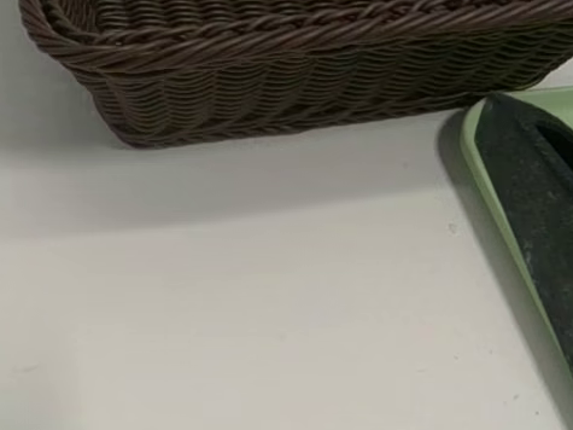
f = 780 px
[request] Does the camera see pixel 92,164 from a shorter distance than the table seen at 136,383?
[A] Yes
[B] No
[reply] [B]
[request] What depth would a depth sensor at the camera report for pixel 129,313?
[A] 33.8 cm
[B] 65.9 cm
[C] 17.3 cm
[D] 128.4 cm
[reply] [A]
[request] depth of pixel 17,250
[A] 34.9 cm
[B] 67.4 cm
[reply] [A]
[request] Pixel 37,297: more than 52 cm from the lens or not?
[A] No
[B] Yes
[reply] [A]
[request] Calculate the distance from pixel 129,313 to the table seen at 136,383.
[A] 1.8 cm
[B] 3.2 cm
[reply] [B]
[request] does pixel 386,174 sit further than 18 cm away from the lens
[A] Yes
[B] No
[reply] [A]
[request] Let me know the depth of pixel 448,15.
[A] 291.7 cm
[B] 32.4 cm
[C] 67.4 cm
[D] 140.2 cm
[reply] [B]
